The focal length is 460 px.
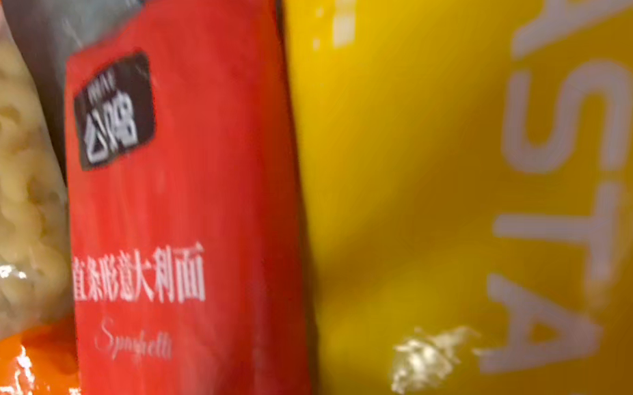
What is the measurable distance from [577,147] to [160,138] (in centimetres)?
8.1

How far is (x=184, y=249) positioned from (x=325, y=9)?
55 millimetres

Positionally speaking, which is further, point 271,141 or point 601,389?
point 271,141

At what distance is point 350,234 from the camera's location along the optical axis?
96mm

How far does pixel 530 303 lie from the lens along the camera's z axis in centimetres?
8.0

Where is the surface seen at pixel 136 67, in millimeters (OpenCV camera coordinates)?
(-44, -29, 110)

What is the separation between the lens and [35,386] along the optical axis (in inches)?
5.59

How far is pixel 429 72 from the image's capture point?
88 millimetres

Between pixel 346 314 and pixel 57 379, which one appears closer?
pixel 346 314

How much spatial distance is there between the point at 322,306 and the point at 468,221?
0.034 meters

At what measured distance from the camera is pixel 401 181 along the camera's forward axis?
91 mm

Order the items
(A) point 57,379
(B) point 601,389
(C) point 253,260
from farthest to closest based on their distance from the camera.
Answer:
(A) point 57,379 → (C) point 253,260 → (B) point 601,389

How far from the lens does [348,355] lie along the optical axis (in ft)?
0.312

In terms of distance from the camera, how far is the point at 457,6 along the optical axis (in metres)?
0.086

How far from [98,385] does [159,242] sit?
50 mm

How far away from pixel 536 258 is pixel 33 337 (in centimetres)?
15.5

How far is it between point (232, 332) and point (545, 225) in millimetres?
62

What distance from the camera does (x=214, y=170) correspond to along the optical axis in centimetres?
10.0

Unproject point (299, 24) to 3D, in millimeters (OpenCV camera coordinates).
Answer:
(-4, -33, 101)

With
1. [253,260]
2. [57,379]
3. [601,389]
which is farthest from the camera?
[57,379]

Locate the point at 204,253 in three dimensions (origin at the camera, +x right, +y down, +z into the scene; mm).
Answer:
(-26, 12, 101)

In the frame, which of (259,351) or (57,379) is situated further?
(57,379)

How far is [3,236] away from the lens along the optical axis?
0.152m
